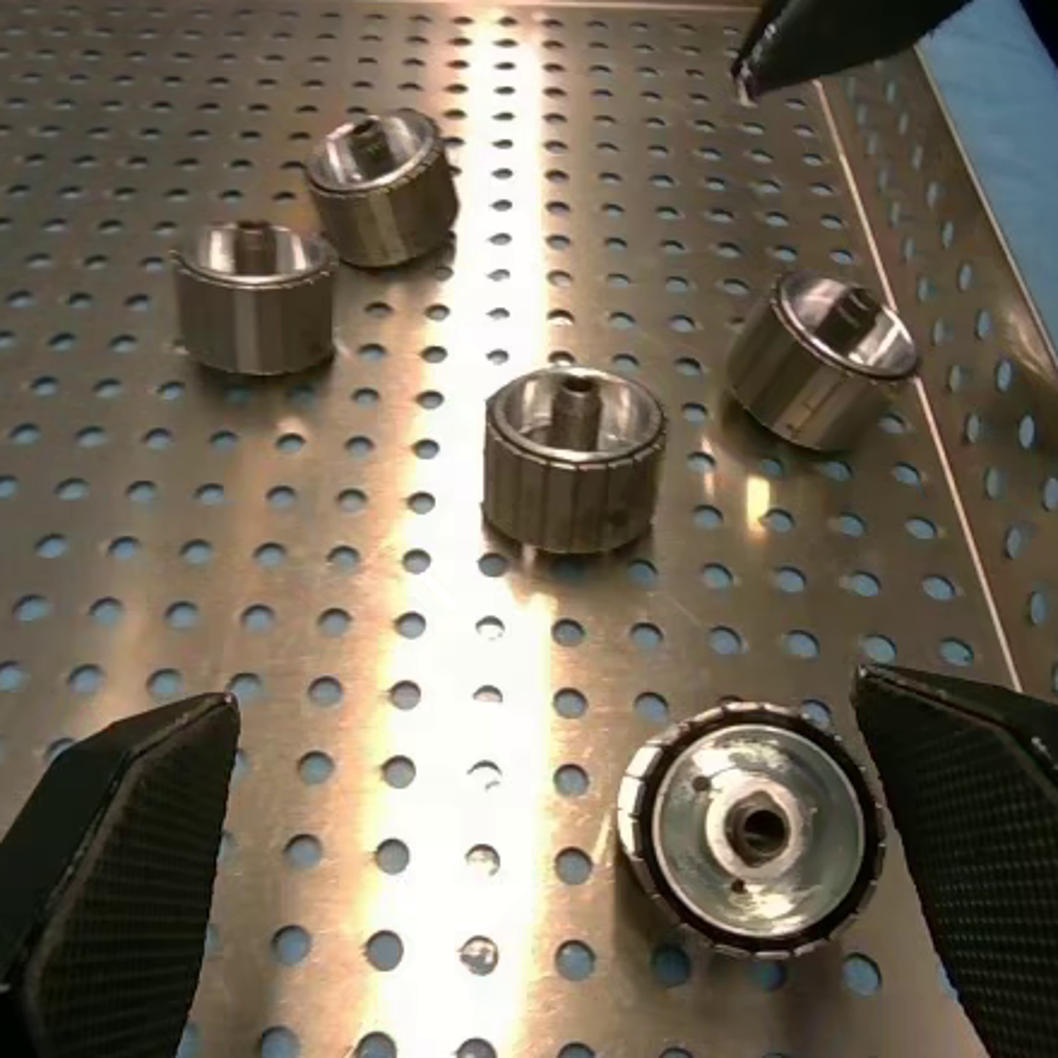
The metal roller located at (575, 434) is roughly 33 mm across.
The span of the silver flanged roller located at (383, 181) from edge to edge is 34 mm.
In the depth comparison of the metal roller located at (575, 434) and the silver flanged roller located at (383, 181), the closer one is the metal roller.
